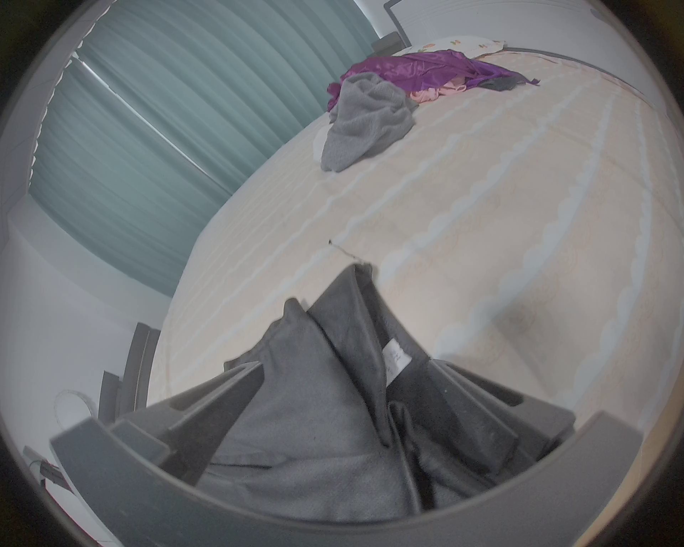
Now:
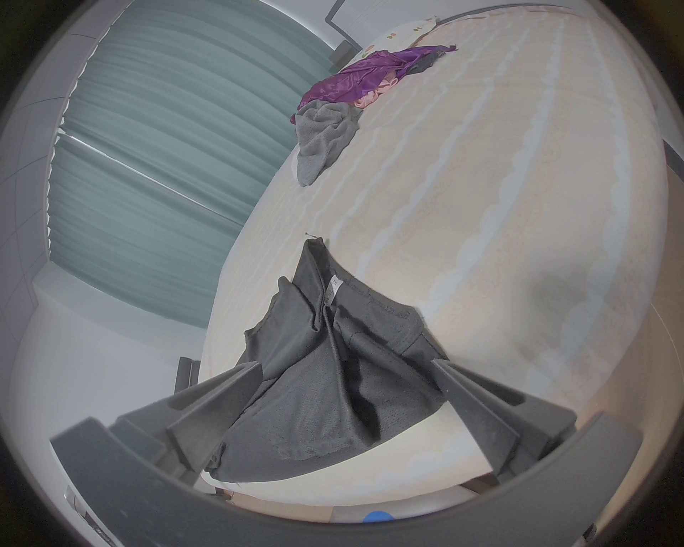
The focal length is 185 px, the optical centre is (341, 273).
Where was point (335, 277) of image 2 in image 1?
[395, 343]
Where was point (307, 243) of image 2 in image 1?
[354, 269]
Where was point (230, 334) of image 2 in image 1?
[195, 333]
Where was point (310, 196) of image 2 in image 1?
[338, 187]
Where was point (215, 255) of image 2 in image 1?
[194, 220]
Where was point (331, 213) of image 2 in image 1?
[381, 228]
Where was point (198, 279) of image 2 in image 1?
[171, 242]
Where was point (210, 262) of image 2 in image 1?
[187, 226]
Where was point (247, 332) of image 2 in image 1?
[227, 364]
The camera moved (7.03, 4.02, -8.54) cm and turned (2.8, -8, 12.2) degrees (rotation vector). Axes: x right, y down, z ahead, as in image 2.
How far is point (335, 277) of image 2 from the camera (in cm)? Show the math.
In image 1: (395, 343)
Lens distortion: small
Without the rotation = (395, 343) rotated by (-2.8, 8, -12.2) degrees = (442, 341)
Parallax in x = 442 - 335 = 107 px
Pixels from centre = 442 - 341 = 101 px
Depth = (focal length * move right - pixels from centre * move ahead) / parallax = (185 * 7.03 - 101 * (-8.54)) / 107 = (1300.55 - (-862.54)) / 107 = 2163.09 / 107 = 20.2 cm
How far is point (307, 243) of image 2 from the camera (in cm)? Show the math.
In image 1: (354, 269)
Lens distortion: small
Without the rotation = (354, 269) rotated by (-2.8, 8, -12.2) degrees = (380, 273)
Parallax in x = 380 - 307 = 73 px
Pixels from centre = 380 - 341 = 39 px
Depth = (focal length * move right - pixels from centre * move ahead) / parallax = (185 * 7.03 - 39 * (-8.54)) / 73 = (1300.55 - (-333.06)) / 73 = 1633.61 / 73 = 22.4 cm
